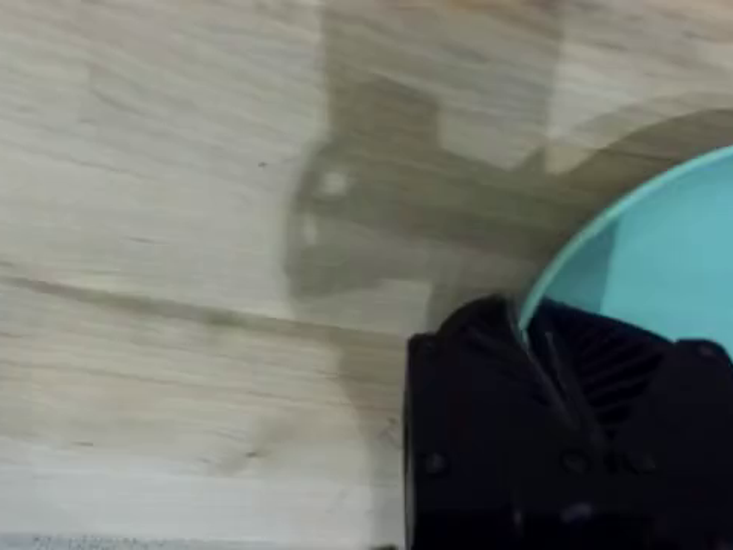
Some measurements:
Find the distance between the surface at (347, 263) and the camera. Give it in mm. Number only.
Answer:
205
Is the surface at (732, 301) less than 380 mm out from the lens?
Answer:
yep
What's nearer the camera in this picture, the surface at (494, 196) or the surface at (365, 420)?
Answer:
surface at (494, 196)
